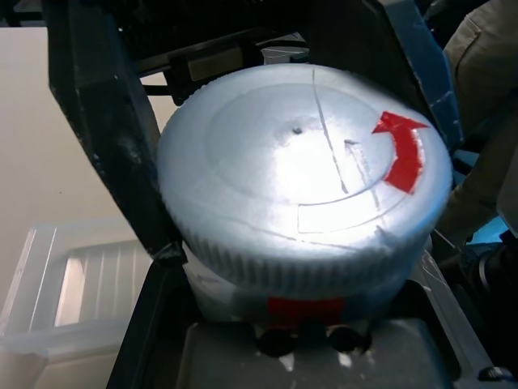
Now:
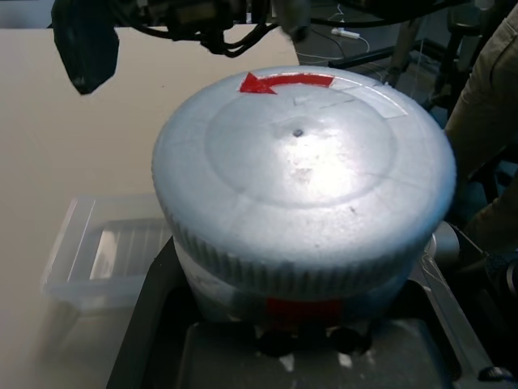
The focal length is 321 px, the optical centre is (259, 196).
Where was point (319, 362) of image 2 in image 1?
on the gripper
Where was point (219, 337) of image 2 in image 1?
on the gripper
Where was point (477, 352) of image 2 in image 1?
on the gripper
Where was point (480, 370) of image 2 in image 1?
on the gripper
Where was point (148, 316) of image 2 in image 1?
on the gripper
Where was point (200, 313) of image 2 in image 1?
on the gripper
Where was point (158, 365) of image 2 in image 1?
on the gripper
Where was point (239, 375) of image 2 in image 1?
on the gripper
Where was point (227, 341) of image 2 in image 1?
on the gripper
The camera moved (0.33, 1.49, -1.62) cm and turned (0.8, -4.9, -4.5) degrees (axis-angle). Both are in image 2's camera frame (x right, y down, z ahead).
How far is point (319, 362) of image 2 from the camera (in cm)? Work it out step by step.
Match in image 1: it moves with the camera, so can't triangulate
Estimated depth ≈ 6.0 cm
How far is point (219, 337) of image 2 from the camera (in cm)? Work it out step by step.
Match in image 1: it moves with the camera, so can't triangulate
Estimated depth ≈ 6.7 cm
